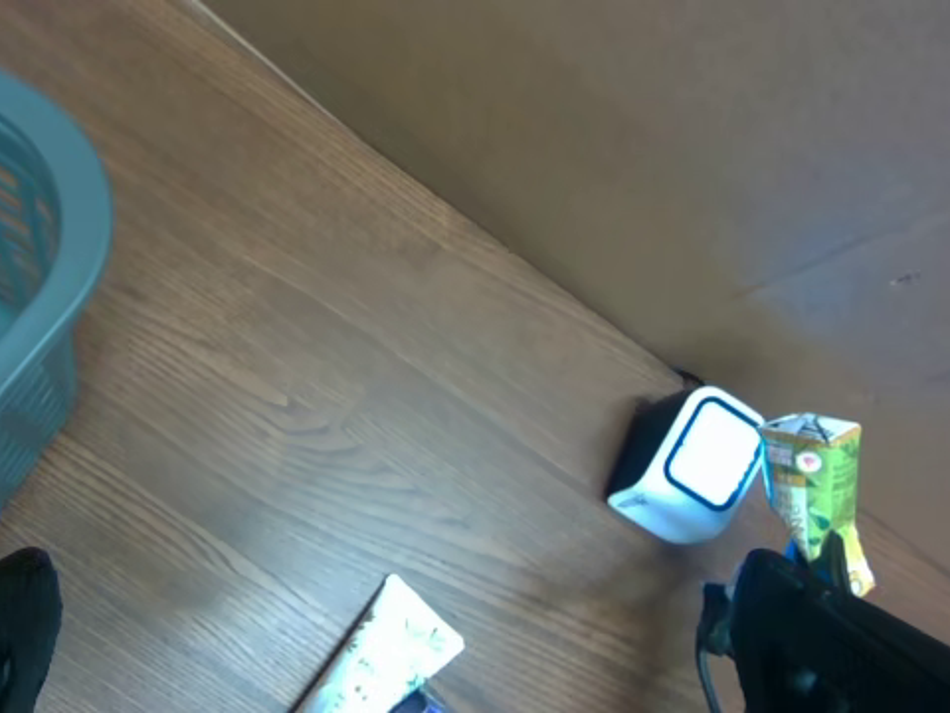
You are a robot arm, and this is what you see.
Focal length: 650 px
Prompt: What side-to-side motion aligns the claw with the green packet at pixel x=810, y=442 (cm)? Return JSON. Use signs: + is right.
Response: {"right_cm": 27.9}

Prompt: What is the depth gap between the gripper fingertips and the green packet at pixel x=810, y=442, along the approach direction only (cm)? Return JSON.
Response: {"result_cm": 28.3}

